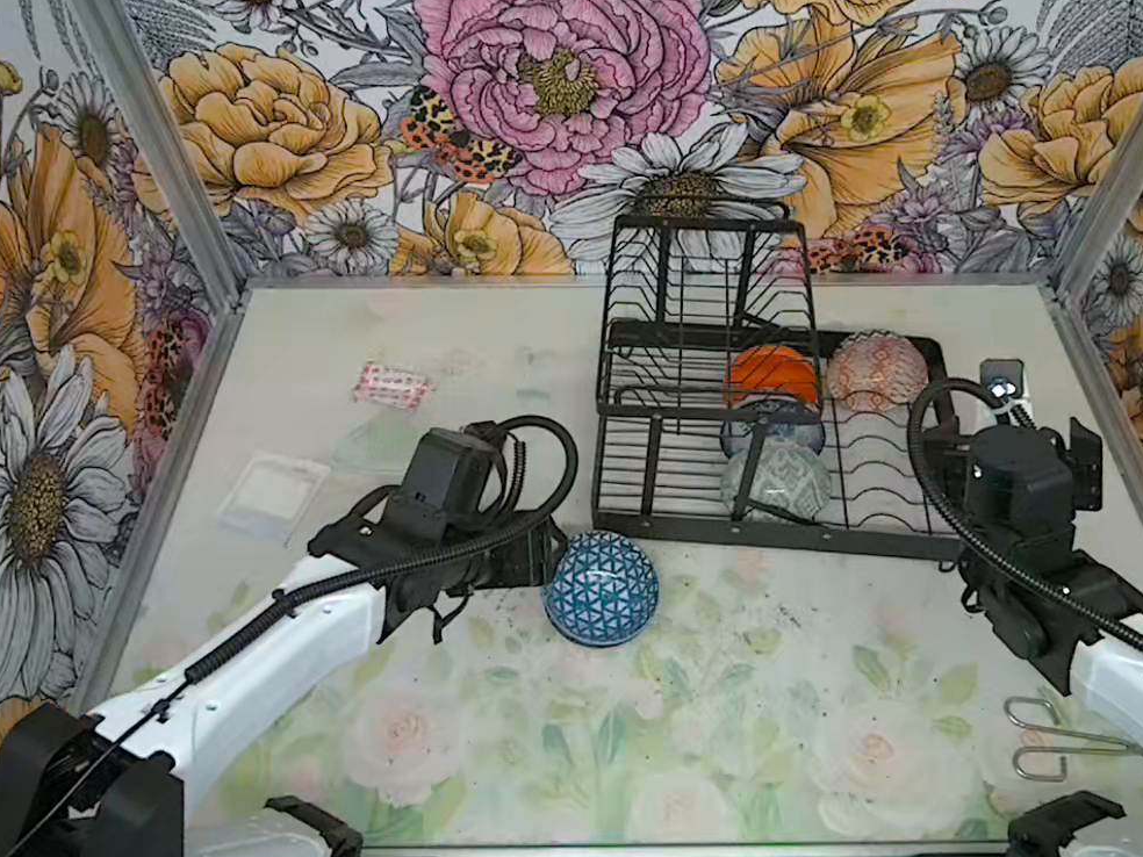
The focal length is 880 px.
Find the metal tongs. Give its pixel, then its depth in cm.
(1008, 701), 86.8 cm
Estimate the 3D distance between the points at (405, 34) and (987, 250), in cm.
83.5
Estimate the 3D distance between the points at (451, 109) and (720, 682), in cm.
72.2
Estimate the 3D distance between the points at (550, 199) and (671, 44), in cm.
27.0
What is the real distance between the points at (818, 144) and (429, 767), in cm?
83.3
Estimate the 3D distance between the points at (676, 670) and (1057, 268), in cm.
82.1
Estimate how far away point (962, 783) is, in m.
0.830
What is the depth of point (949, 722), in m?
0.859
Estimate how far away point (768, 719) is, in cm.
86.0
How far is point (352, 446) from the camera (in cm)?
107.5
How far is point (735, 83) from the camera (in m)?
1.043
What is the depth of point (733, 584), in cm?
95.2
